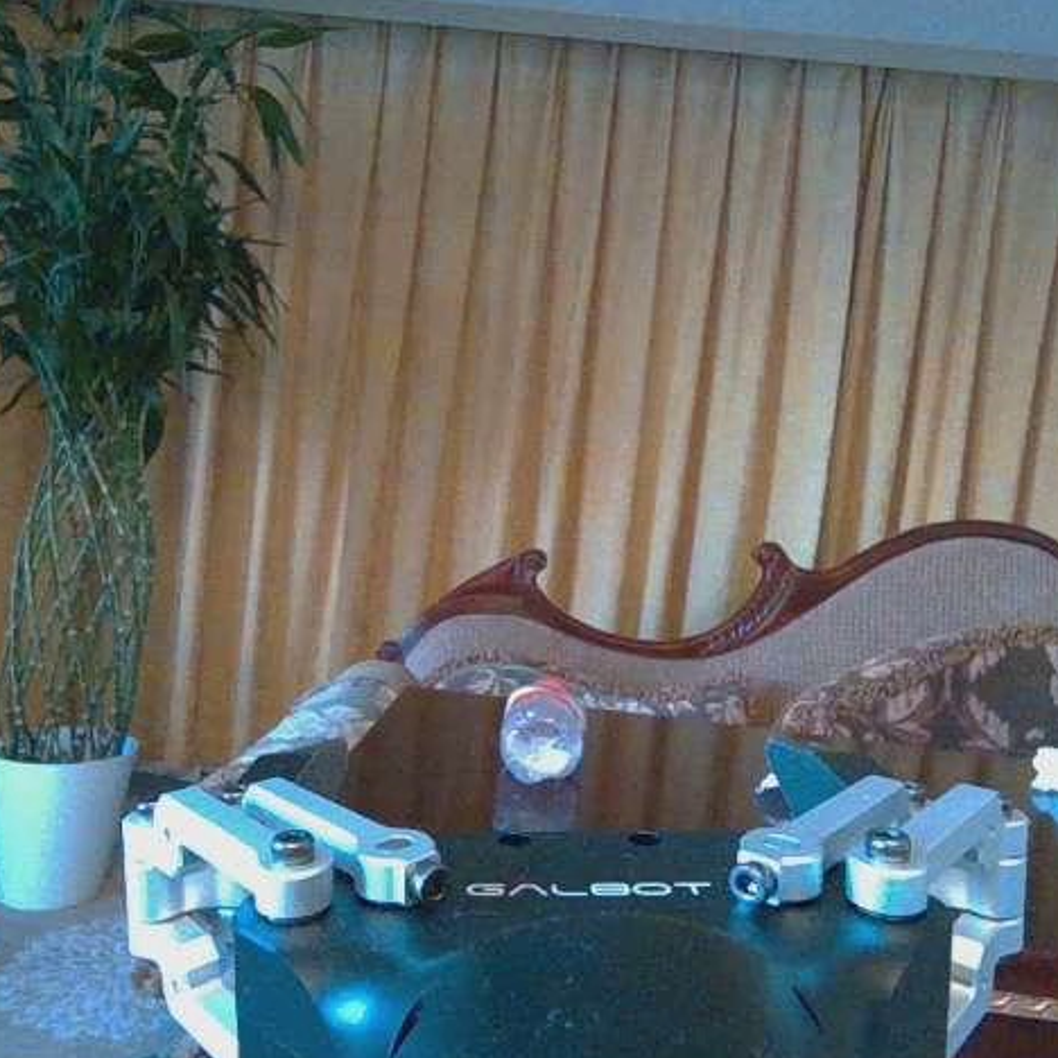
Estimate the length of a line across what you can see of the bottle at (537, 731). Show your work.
Physical span ≈ 6.6 cm
Opposite edges: (503, 731), (584, 731)
Span in pixels = 584 - 503 = 81 px
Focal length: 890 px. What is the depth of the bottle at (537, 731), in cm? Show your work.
Depth = focal length · physical span / span in pixels = 890 · 6.6 / 81 = 72.5 cm
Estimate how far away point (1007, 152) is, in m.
2.59
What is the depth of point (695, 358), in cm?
261.7
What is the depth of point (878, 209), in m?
2.59
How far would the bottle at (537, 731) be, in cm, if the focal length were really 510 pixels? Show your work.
Depth = focal length · physical span / span in pixels = 510 · 6.6 / 81 = 41.6 cm
